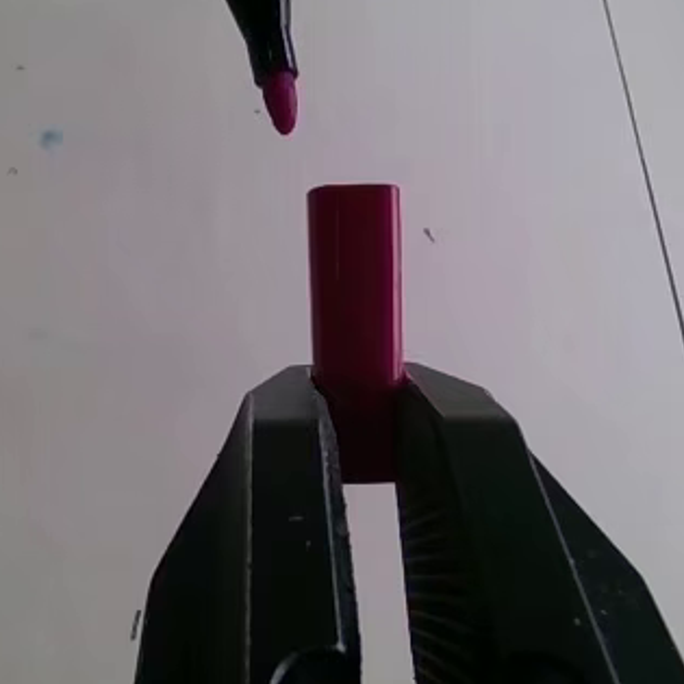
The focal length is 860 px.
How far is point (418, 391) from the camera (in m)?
0.089
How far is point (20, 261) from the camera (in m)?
0.161
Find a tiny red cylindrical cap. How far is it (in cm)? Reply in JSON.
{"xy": [355, 218], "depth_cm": 9.9}
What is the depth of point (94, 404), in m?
0.162
